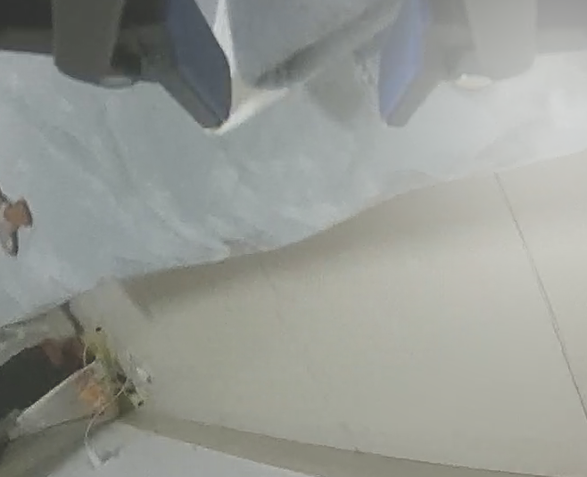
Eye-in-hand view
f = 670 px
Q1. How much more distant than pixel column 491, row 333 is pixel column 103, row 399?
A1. about 1.44m

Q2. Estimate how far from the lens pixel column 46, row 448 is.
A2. about 2.33m

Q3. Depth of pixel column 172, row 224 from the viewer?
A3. about 0.46m

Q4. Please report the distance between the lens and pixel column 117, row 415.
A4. about 2.37m

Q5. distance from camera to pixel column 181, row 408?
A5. about 2.02m

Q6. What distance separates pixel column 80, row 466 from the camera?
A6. about 2.07m

